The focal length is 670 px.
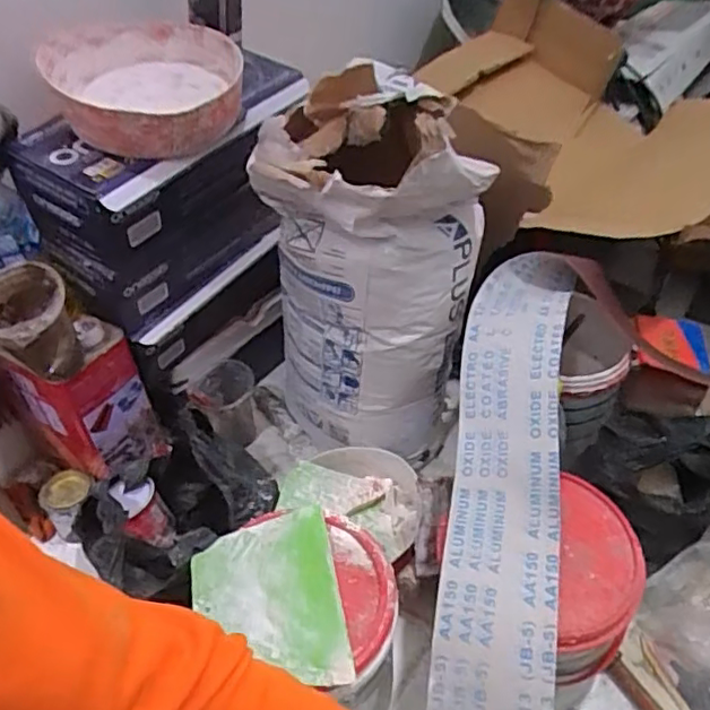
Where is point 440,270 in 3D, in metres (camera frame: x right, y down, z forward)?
(0.090, -0.089, 0.708)

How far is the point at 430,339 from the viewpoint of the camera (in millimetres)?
752

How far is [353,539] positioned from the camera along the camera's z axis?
63.4 cm

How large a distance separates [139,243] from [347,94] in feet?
0.940

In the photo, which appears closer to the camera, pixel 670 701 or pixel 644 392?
pixel 670 701

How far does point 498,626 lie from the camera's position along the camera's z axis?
0.568 m

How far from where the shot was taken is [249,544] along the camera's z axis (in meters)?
0.627

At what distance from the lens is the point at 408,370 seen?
77.1 cm

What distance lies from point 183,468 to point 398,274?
39.6 centimetres

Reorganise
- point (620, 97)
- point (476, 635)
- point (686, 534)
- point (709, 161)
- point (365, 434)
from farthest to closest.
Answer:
point (620, 97) > point (709, 161) > point (365, 434) > point (686, 534) > point (476, 635)

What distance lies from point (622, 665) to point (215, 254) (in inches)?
26.04

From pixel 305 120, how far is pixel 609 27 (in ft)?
3.108

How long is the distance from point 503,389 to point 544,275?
8.59 inches

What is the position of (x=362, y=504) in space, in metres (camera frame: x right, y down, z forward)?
(0.009, 0.187, 0.837)

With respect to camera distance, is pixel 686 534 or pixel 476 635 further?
pixel 686 534

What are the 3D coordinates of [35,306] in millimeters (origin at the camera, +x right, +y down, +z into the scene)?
(-341, -51, 716)

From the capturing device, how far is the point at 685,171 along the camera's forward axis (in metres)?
0.997

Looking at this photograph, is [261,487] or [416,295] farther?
[261,487]

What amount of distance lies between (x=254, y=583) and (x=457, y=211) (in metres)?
0.431

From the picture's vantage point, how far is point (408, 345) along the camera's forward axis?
748 mm

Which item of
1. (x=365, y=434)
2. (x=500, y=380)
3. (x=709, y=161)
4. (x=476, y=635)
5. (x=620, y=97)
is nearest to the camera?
(x=476, y=635)

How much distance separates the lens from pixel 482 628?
571 millimetres

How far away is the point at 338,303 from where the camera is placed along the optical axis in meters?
0.735
